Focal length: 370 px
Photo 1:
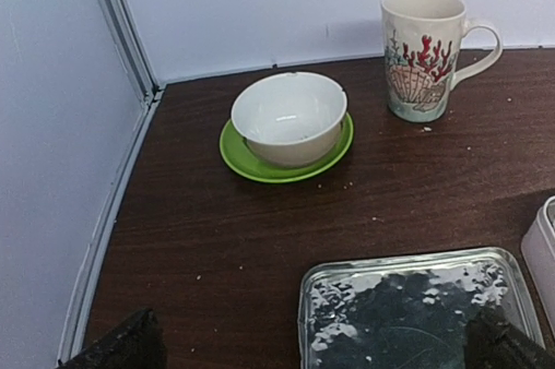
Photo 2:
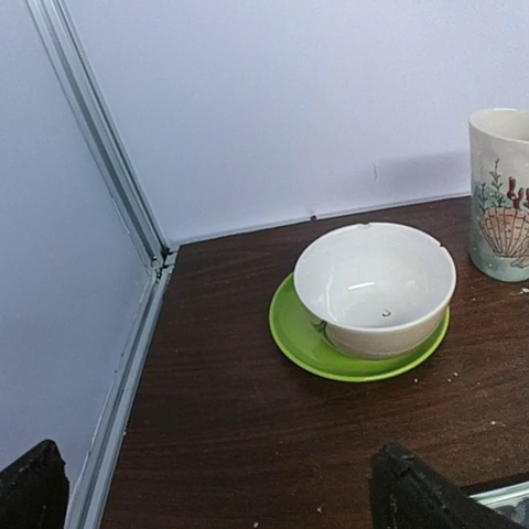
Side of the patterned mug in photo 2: right.
